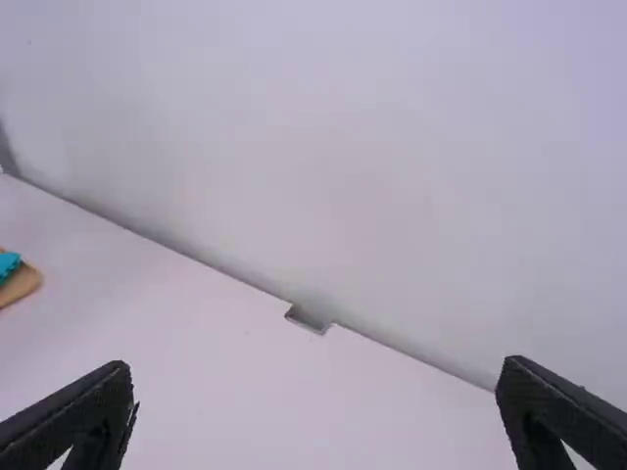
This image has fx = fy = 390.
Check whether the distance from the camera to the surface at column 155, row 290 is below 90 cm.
yes

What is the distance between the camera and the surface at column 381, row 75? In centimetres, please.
around 39.7 cm

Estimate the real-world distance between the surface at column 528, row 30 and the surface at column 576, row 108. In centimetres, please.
around 7.9 cm

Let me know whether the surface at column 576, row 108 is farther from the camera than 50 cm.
no

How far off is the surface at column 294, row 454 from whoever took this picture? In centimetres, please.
around 39.9 cm

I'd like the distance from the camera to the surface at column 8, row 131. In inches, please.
around 30.8 in

